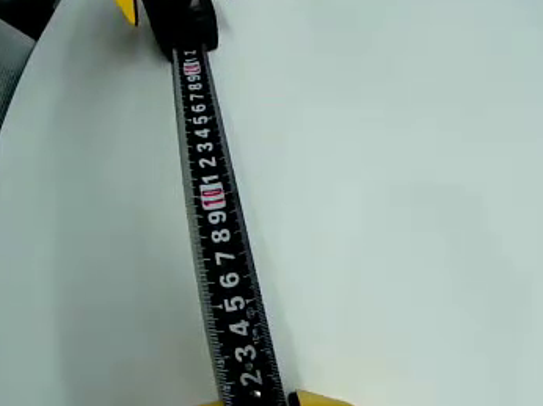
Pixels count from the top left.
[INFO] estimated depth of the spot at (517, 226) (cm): 14.4
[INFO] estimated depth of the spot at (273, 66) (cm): 20.4
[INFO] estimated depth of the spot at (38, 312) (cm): 14.0
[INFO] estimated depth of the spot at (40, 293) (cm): 14.5
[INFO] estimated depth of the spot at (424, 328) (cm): 12.6
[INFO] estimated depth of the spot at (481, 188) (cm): 15.6
